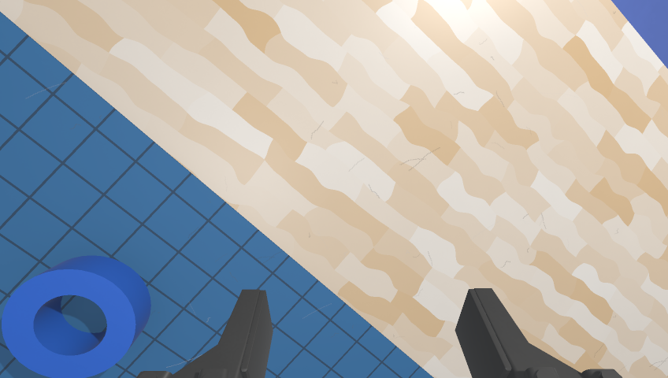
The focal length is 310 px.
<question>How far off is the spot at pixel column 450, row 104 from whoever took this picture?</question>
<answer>0.190 m</answer>
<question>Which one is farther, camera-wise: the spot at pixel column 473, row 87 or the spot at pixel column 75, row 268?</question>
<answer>The spot at pixel column 473, row 87</answer>
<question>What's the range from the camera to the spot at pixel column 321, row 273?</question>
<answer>0.191 m</answer>
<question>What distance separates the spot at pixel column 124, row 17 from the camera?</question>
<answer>0.154 m</answer>
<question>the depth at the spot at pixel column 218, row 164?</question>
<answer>0.172 m</answer>
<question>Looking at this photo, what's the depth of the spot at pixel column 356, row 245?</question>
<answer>0.192 m</answer>
